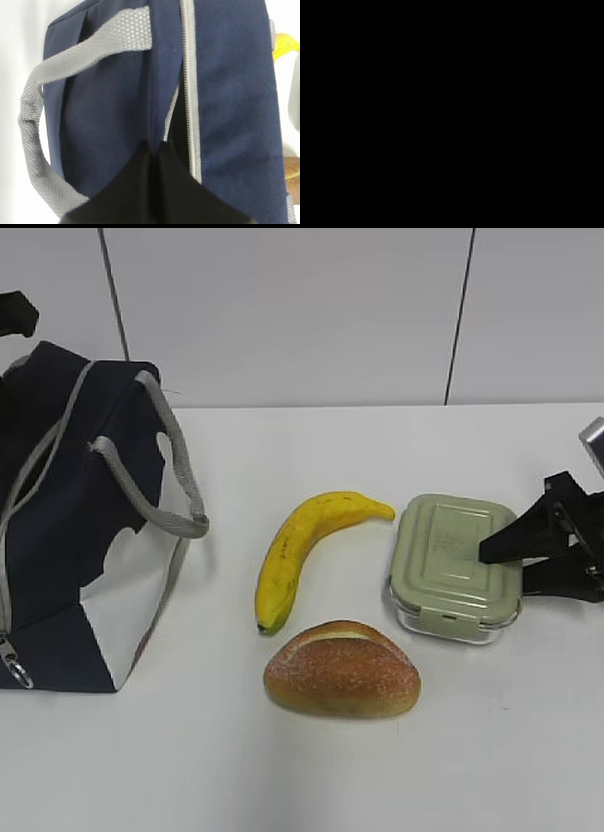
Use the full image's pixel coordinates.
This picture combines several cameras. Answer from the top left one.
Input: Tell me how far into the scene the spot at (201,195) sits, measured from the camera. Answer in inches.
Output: approx. 2.8 inches
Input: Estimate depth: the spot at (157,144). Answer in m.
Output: approx. 0.109 metres
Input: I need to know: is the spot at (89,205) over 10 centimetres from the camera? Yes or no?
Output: no
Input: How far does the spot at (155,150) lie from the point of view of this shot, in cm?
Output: approx. 10.7 centimetres
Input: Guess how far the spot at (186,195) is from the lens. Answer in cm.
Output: approx. 7.1 centimetres
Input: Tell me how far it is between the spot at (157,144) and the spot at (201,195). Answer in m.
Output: approx. 0.041 metres
